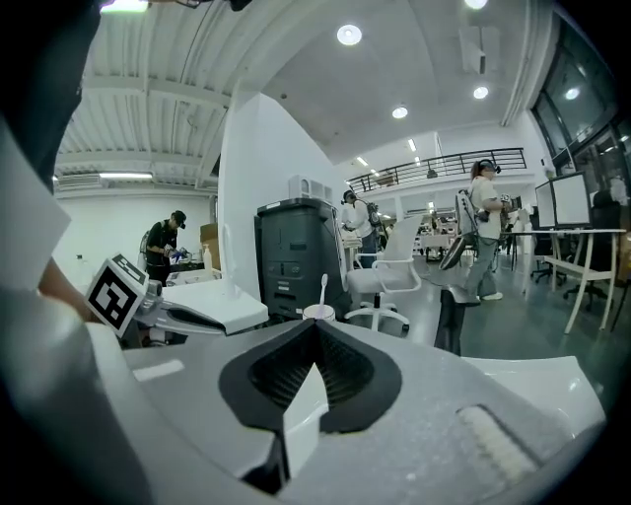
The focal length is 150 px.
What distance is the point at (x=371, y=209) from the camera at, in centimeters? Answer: 212.0cm.
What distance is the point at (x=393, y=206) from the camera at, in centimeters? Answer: 543.0cm.
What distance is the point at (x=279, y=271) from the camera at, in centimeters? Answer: 105.4cm.
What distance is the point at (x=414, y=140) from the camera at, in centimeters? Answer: 434.4cm.
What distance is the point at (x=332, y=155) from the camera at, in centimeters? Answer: 575.8cm.
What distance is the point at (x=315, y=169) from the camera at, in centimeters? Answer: 293.1cm.
